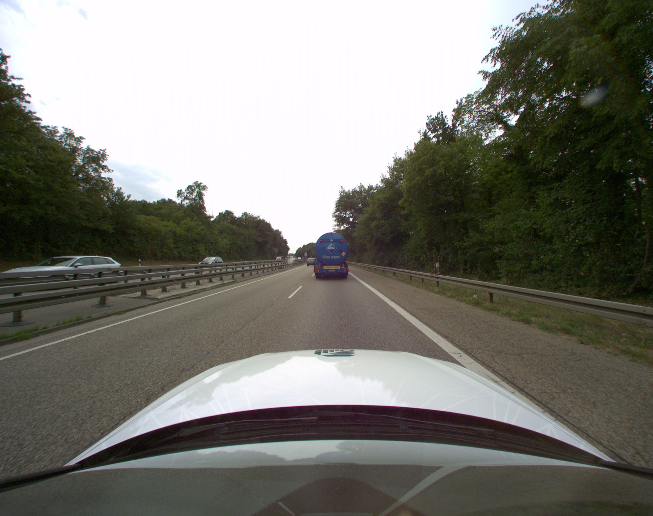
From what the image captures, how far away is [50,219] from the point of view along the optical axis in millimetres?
18405

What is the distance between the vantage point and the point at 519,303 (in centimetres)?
693

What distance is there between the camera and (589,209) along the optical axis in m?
7.59

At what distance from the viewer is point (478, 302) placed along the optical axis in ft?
25.3

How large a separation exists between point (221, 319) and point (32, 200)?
2338 cm

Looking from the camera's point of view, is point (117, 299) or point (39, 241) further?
point (39, 241)

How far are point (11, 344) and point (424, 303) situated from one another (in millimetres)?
9460

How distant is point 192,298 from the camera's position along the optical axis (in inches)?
374

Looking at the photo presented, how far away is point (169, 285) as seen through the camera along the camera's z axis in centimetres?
1007

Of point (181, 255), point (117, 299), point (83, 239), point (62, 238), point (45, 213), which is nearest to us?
point (117, 299)

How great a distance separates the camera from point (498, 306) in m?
6.91

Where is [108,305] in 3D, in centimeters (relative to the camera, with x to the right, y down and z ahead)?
(-684, 150, 752)

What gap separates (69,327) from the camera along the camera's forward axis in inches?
223

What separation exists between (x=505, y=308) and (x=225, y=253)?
5909 centimetres

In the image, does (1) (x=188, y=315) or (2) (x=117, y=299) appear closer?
(1) (x=188, y=315)

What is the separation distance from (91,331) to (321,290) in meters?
7.89

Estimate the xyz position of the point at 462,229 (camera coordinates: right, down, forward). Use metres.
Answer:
(9.34, -1.87, 17.42)

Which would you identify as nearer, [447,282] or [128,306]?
[128,306]

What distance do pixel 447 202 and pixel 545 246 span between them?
6.81 meters

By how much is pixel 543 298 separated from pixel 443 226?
16.0 m

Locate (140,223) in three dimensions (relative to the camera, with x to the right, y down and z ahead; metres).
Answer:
(-22.89, -3.88, 29.33)

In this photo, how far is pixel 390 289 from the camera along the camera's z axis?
1174 centimetres

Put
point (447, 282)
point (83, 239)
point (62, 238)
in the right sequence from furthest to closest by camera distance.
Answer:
point (83, 239), point (62, 238), point (447, 282)
